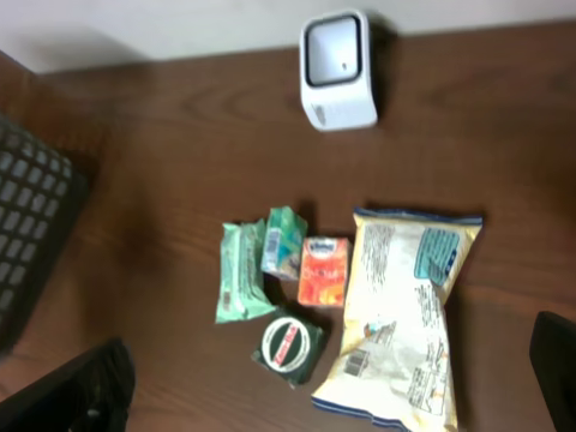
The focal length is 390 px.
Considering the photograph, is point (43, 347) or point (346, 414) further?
point (43, 347)

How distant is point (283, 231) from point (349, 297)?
0.101m

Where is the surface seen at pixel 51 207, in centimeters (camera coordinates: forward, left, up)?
(62.2, 36.0, 1.4)

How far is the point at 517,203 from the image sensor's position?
1.246 feet

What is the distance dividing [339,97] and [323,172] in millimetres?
95

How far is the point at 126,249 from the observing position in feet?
1.955

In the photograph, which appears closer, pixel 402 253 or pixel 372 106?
pixel 402 253

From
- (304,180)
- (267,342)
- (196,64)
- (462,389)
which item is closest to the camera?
(462,389)

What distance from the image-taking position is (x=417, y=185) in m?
0.434

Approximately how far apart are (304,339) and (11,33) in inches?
32.22

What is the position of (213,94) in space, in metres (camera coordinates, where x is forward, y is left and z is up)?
(0.637, 0.119, 0.196)

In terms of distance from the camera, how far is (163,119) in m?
0.666

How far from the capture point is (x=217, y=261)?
0.517 metres

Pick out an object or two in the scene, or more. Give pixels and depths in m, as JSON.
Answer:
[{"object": "chip bag", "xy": [401, 317], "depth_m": 0.354}, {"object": "scanner", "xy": [337, 70], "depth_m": 0.456}]

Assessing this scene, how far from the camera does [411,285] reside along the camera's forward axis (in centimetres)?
34.1

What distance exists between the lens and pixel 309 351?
399mm

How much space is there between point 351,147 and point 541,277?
25.9cm

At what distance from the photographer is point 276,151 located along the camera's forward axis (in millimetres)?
539
